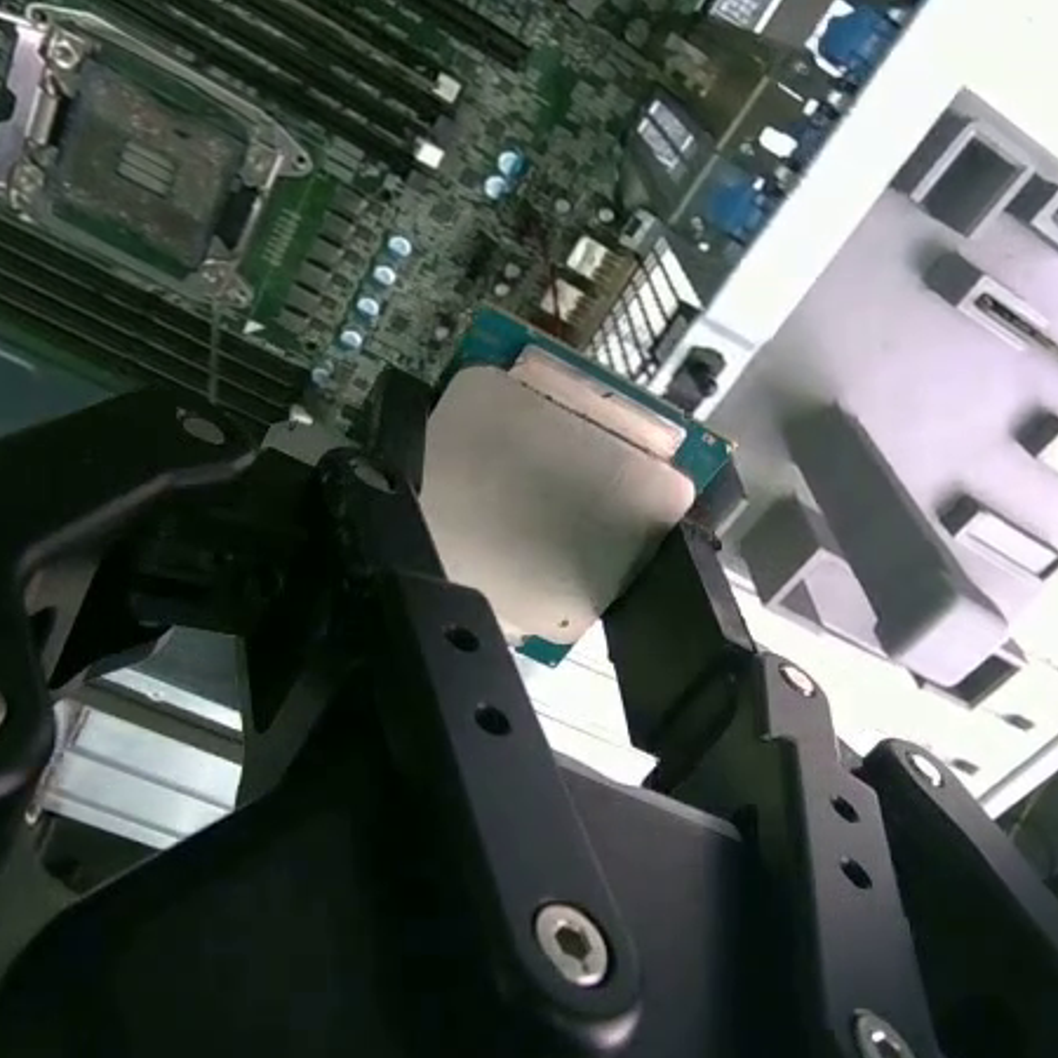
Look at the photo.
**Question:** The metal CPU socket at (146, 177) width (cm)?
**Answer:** about 5.7 centimeters

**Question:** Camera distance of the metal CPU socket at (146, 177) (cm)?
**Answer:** about 33.2 centimeters

